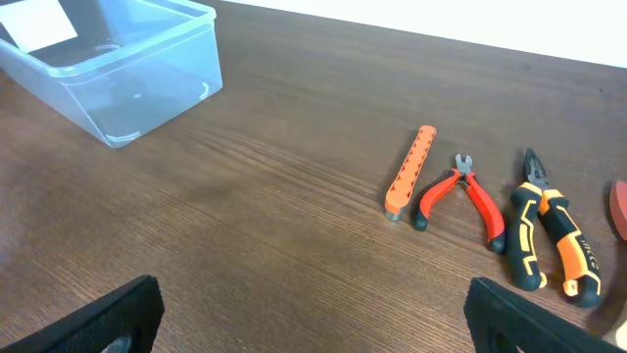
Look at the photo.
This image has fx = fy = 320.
The side-to-side move that centers the gripper on the bit holder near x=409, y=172 is 8.9 centimeters right.
In the pointing direction, the distance still to close between the jaws and the bit holder is 19.2 centimeters.
